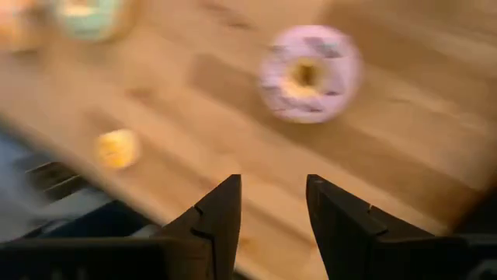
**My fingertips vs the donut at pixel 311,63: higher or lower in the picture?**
The fingertips are lower in the picture.

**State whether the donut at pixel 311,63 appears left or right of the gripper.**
The answer is right.

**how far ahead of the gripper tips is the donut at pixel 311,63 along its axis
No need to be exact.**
13 centimeters.

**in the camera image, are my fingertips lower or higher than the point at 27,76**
In the camera image, the fingertips appear lower than the point at 27,76.

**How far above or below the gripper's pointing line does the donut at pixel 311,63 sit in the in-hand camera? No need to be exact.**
The donut at pixel 311,63 is 4 centimeters up.

